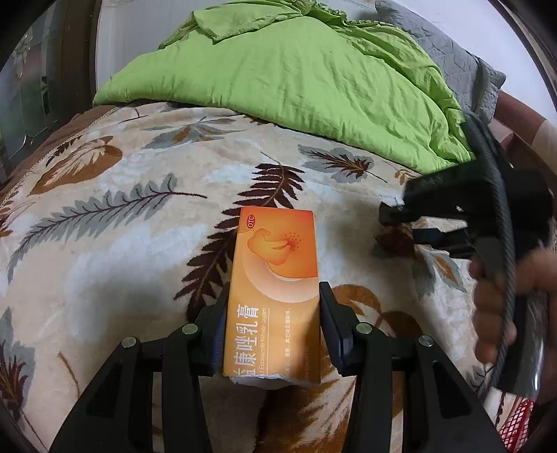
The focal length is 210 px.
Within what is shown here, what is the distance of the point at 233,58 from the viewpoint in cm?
33.9

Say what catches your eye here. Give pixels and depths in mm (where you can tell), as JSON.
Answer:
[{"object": "orange medicine box", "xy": [275, 279], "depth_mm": 105}, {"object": "leaf-patterned blanket", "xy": [104, 244], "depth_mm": 134}, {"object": "crumpled green quilt", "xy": [296, 80], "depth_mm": 363}, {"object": "grey pillow", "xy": [453, 52]}, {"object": "red mesh basket", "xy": [515, 432]}]

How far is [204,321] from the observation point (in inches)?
3.18

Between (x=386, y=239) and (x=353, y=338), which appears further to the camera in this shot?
(x=386, y=239)

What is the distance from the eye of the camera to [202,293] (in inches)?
5.17

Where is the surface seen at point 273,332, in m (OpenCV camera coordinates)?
(-0.002, 0.045, 0.088)

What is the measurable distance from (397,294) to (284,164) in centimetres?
20.9

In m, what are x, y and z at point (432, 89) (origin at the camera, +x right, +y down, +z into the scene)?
(0.502, -0.462, 0.438)

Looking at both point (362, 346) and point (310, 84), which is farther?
point (310, 84)

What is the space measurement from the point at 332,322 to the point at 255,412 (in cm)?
6.9

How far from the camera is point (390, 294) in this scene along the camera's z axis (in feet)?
0.544

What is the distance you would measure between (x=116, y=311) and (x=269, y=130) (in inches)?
14.16

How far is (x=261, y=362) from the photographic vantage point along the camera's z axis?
0.079 m

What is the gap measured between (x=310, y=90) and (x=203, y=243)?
0.390m

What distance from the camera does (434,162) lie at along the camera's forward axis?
0.408 metres

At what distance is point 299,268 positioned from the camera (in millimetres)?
110

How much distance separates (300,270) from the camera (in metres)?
0.109

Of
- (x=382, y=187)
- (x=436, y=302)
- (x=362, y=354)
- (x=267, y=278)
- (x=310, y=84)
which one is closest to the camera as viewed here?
(x=362, y=354)
